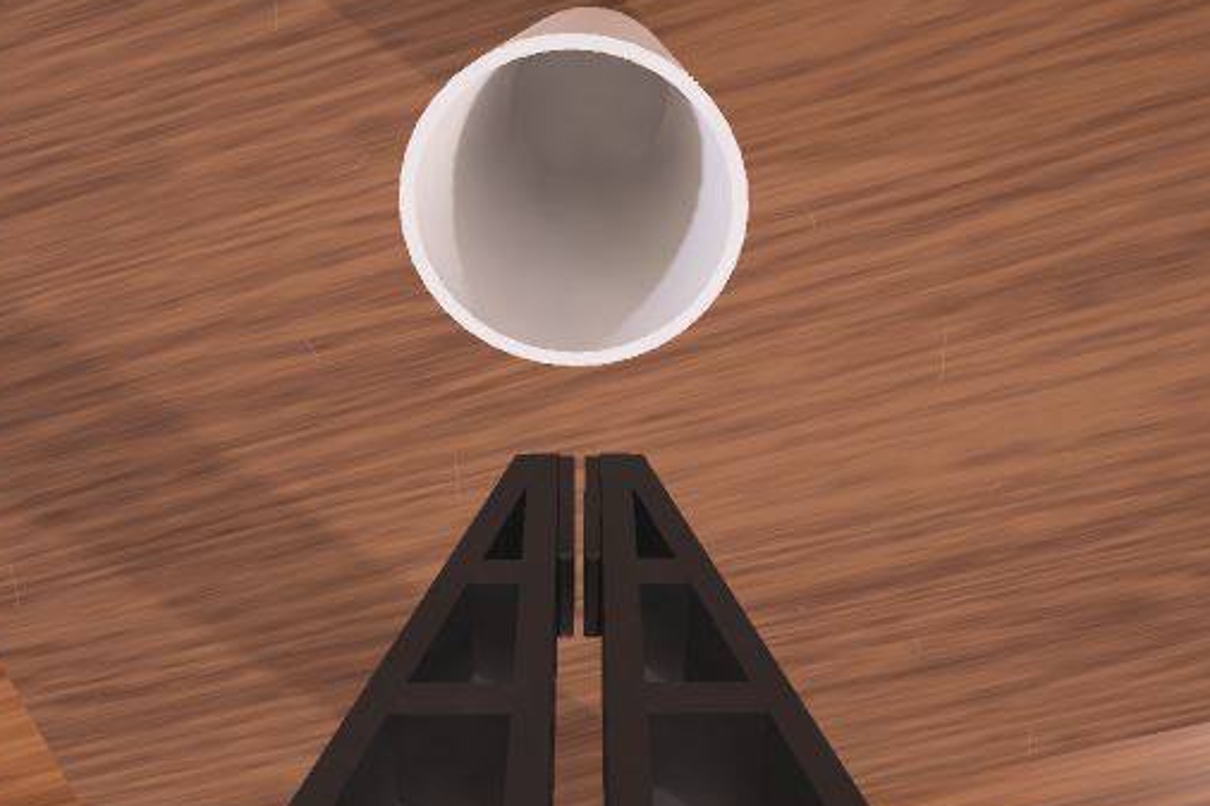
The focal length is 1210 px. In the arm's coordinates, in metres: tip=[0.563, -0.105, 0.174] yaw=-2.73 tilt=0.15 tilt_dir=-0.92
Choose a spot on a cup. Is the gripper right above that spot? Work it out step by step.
Cup: at (575, 192)
Going straight down, the gripper lands at: (608, 102)
Error right in the image ~ -0.008 m
Error up in the image ~ -0.021 m
Image right, in the arm's axes = (cos(yaw), sin(yaw)) = (cos(-2.73), sin(-2.73)) = (-0.916, -0.400)
Image up, in the arm's axes = (-sin(yaw), cos(yaw)) = (0.400, -0.916)
Move = error right * image right + error up * image up = -0.008 * (-0.916, -0.400) + (-0.021) * (0.400, -0.916) = (-0.001, 0.022) m
New position = tip + move = (0.563, -0.105) + (-0.001, 0.022) = (0.562, -0.083) m
Length of the move = sqrt((-0.001)**2 + 0.022**2) = 0.022 m
Lined up (within 0.02 m)? 0.022 >= 0.02, so no
